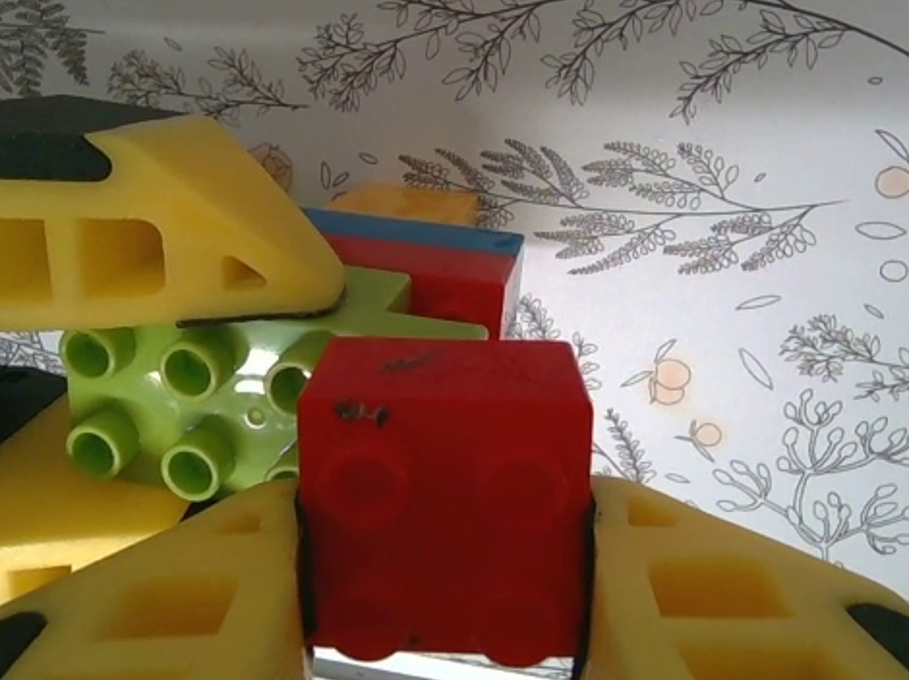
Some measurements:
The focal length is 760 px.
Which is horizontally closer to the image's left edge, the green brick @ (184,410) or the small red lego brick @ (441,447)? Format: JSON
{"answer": "the green brick"}
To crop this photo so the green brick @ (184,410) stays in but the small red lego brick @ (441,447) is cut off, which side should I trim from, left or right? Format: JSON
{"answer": "right"}
